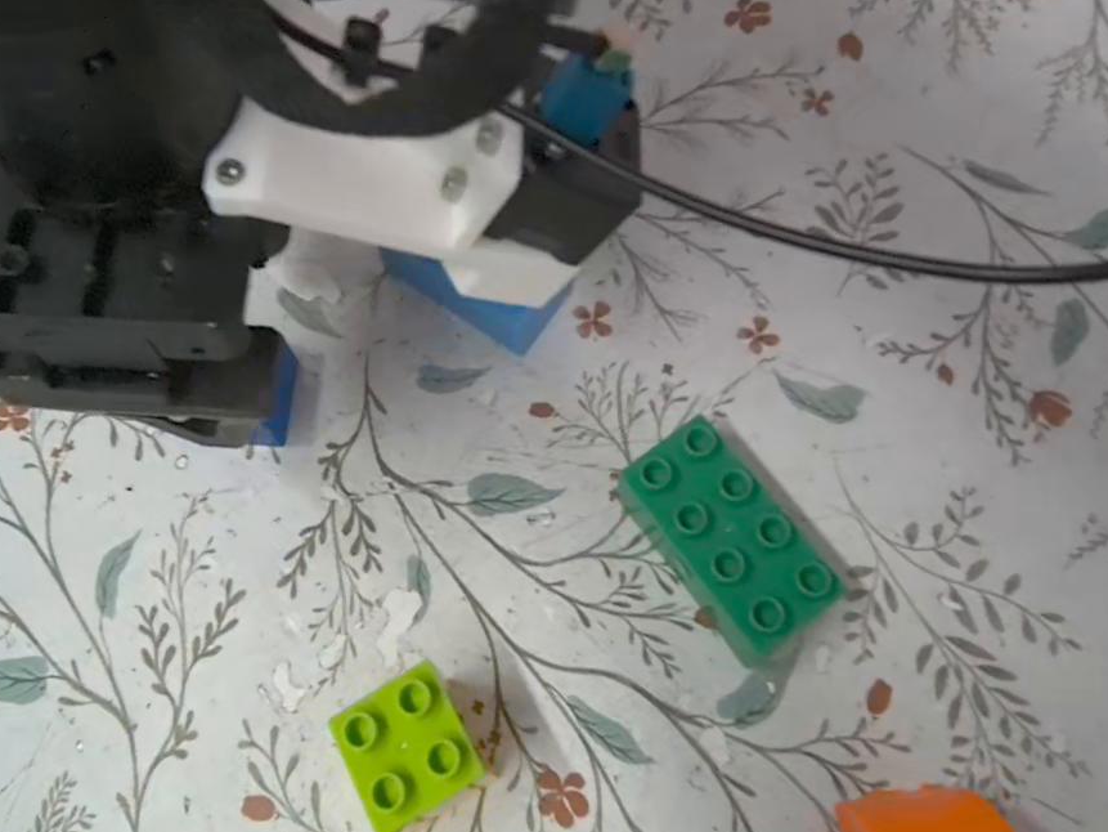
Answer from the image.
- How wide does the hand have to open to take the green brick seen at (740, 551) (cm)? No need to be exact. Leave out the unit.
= 3
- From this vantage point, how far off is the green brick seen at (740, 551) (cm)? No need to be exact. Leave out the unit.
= 25
